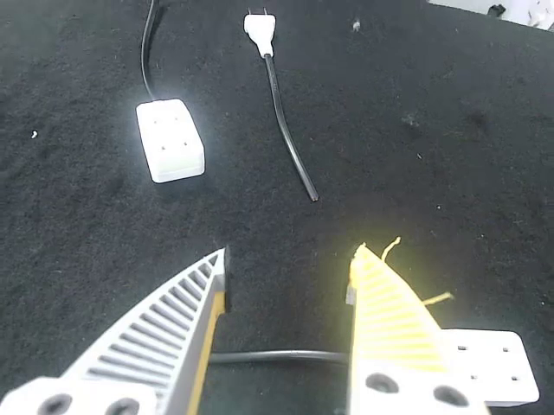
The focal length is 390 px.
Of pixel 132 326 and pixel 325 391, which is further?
pixel 325 391

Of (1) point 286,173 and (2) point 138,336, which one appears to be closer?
(2) point 138,336

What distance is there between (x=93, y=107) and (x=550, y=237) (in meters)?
0.295

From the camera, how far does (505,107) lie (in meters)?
0.310

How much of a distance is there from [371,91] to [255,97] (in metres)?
0.091

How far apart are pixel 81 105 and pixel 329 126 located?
0.162 m

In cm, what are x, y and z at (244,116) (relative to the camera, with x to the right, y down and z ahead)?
(-1.5, -5.8, 26.6)

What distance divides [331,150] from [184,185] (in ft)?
0.325

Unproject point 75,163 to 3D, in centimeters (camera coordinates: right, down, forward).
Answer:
(-10.8, -2.2, 22.4)

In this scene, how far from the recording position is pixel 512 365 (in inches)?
6.76

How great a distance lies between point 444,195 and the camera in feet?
0.816

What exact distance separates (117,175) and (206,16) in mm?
174

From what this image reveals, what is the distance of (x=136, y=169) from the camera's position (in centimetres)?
22.8

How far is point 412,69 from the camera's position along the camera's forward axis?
32.3 cm

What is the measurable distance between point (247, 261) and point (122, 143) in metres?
0.106

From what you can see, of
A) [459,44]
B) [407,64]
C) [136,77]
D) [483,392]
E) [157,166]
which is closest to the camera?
[483,392]

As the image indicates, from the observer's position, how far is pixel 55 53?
0.273 m

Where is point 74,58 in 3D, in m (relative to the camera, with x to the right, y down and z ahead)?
(-0.132, -0.099, 0.273)

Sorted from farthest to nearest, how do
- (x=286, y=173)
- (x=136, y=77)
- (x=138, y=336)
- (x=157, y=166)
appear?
(x=136, y=77), (x=286, y=173), (x=157, y=166), (x=138, y=336)

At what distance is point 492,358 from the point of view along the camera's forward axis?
17.2 centimetres

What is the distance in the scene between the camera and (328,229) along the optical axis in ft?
0.730

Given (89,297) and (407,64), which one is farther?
(407,64)

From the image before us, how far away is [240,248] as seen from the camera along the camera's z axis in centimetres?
20.8
